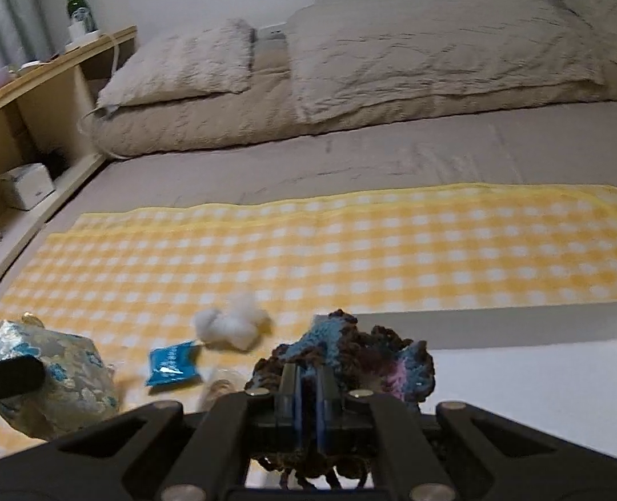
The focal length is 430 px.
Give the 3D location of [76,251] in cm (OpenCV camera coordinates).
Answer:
(-39.9, -0.2, 65.5)

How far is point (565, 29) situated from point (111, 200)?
1045mm

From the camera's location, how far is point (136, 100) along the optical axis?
2.946ft

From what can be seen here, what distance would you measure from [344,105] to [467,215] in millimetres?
408

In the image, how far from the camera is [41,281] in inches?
23.63

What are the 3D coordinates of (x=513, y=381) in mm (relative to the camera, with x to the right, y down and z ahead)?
(177, 111, 324)

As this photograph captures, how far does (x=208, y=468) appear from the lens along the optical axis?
2.41 inches

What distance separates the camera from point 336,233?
561mm

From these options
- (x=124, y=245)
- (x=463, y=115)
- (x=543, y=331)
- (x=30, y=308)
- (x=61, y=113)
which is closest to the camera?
(x=543, y=331)

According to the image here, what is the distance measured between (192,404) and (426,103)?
0.705 metres

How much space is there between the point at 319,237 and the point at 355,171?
183 mm

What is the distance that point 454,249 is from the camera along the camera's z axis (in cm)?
48.2

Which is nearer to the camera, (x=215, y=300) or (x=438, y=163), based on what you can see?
(x=215, y=300)

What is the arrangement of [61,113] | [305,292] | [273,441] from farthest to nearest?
[61,113] → [305,292] → [273,441]

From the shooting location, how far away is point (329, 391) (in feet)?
0.329

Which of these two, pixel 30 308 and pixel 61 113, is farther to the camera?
pixel 61 113

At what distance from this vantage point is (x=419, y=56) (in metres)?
0.795

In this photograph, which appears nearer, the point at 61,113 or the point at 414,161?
the point at 414,161

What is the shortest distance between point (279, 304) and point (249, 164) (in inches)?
16.07

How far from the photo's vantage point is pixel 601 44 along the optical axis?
718 millimetres

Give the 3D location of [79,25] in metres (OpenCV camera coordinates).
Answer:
(-0.646, -0.644, 0.956)

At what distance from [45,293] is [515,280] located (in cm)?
65.3

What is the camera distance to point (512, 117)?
0.748 meters
